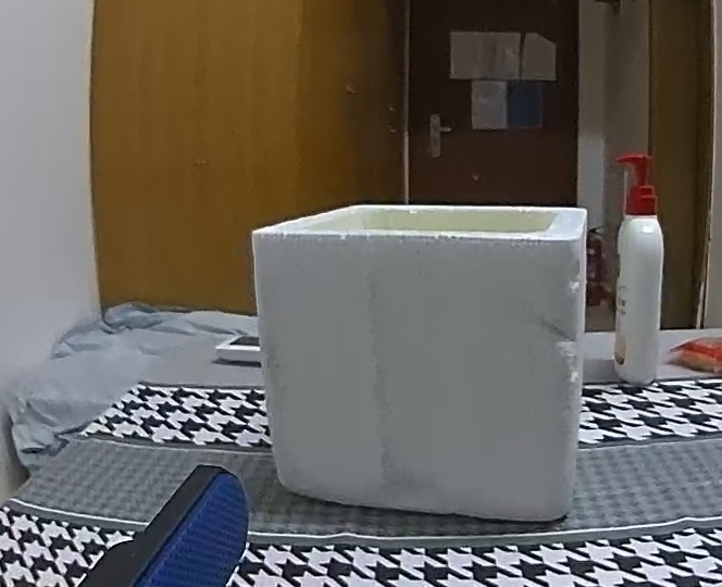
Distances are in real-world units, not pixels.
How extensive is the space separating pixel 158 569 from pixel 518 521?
305mm

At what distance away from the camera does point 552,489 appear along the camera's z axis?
0.341m

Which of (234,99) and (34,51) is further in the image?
(234,99)

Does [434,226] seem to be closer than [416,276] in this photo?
No

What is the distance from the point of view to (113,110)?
1.622 meters

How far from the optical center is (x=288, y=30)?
151.4 cm

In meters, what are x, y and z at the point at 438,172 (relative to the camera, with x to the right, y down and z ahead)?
(0.463, -0.737, 4.023)

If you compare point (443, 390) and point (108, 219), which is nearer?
point (443, 390)

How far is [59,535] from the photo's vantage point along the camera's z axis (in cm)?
35.8

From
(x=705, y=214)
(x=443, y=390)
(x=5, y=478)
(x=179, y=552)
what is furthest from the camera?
(x=705, y=214)

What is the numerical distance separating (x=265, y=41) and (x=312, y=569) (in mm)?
1423

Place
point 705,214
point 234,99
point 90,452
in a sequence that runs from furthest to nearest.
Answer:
point 705,214 > point 234,99 > point 90,452

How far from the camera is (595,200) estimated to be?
390.4 cm

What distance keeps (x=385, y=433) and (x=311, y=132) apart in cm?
141.7

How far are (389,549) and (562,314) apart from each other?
0.509 feet

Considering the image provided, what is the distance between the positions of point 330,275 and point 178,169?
1.381 meters

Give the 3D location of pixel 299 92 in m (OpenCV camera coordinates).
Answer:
(-0.161, -0.476, 1.566)

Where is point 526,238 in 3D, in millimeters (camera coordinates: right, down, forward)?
(80, -27, 317)

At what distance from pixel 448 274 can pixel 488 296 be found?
0.023 m

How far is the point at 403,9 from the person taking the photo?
12.294 feet

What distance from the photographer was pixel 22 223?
1374 millimetres

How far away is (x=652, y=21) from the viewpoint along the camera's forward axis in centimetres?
264.7

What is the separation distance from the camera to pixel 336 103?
2.006m
